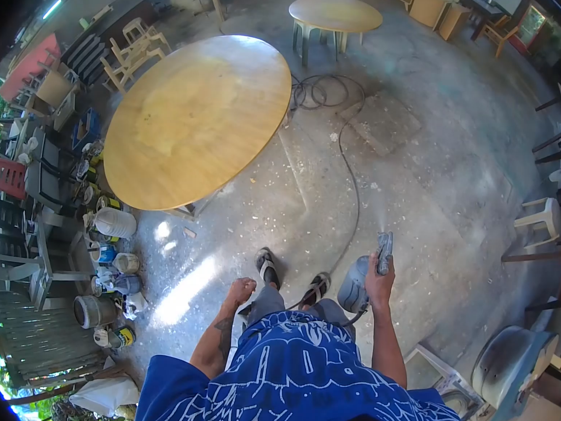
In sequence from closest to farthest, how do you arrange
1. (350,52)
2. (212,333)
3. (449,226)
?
(212,333)
(449,226)
(350,52)

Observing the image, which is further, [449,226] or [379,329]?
[449,226]

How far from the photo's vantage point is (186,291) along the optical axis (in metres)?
1.34

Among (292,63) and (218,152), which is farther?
(292,63)

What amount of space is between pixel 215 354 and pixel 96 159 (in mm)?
2234

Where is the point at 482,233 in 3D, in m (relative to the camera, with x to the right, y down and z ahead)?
(1.453, 0.161, 1.107)

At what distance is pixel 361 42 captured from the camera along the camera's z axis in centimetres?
147.9

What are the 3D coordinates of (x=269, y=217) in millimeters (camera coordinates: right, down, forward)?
(-68, 42, 1352)

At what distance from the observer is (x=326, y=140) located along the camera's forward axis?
1.40 m

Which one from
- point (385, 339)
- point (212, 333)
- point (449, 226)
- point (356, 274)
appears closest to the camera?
point (385, 339)

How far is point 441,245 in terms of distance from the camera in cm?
114.2

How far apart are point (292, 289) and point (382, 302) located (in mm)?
912

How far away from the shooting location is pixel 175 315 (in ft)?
4.25

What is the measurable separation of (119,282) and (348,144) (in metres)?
1.83

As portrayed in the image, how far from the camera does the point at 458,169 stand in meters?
1.22

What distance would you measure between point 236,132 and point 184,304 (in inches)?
45.61

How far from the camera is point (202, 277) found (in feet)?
4.42

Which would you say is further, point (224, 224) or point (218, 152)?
point (224, 224)

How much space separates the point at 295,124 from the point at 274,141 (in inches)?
7.76

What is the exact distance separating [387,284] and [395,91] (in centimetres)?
161.5

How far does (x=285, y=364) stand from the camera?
0.23m

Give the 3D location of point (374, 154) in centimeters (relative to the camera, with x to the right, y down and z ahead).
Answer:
(61.9, -38.0, 135.6)

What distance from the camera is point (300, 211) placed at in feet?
4.37
